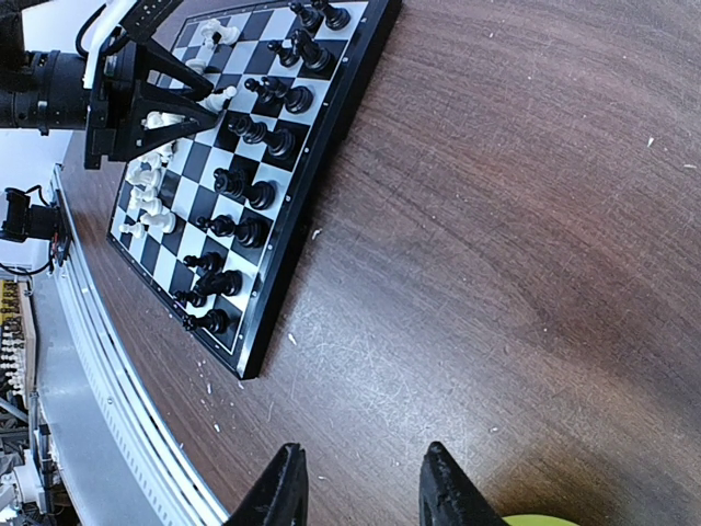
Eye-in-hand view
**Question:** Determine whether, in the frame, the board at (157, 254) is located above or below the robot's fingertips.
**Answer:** above

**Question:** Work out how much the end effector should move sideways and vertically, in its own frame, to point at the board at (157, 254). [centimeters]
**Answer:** 17.9 cm left and 2.9 cm down

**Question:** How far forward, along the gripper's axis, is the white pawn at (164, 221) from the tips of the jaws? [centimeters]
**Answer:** 20.5 cm

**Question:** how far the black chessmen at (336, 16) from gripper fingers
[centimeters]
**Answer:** 24.3 cm

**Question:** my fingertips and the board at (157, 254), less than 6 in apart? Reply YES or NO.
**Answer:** NO

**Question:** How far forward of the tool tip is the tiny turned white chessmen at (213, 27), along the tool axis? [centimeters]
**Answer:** 28.6 cm

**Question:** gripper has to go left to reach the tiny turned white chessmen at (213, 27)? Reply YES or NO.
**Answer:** YES

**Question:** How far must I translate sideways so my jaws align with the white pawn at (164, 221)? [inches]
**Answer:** 6.3 in left

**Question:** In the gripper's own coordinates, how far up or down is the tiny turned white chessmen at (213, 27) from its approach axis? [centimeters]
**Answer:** 17.2 cm up

